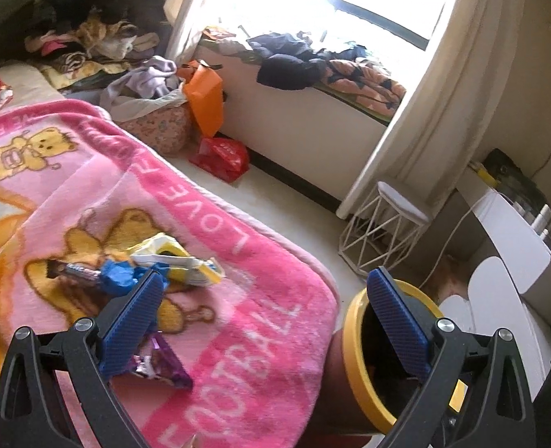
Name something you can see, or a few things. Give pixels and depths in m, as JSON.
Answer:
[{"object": "yellow-white wrapper", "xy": [176, 261], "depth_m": 0.279}, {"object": "pink blanket", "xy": [58, 198], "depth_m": 0.249}, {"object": "purple wrapper", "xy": [160, 365], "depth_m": 0.175}, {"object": "dark candy bar", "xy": [72, 271], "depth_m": 0.195}, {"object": "blue wrapper", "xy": [119, 276], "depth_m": 0.210}]

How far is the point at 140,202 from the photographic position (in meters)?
0.326

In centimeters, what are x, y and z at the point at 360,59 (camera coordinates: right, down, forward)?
(51.4, -94.0, 117.2)

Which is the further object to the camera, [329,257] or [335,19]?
[335,19]

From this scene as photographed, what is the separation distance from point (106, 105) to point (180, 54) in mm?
672

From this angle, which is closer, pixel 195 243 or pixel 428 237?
pixel 195 243

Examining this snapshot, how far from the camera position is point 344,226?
155.6 cm

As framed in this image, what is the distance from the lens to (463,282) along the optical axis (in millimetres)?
964

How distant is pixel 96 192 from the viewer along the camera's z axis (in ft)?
0.989

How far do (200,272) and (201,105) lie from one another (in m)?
1.290

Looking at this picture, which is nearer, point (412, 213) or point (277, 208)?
point (412, 213)

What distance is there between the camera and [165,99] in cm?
113.4

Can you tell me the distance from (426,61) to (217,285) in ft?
4.124

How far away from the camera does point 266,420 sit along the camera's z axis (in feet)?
0.655

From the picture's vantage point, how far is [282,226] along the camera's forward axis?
4.359 ft

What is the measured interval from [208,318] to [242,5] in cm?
249.6

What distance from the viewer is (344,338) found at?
27.7cm

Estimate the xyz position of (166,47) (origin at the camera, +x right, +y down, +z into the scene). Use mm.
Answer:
(-744, -1203, 1296)
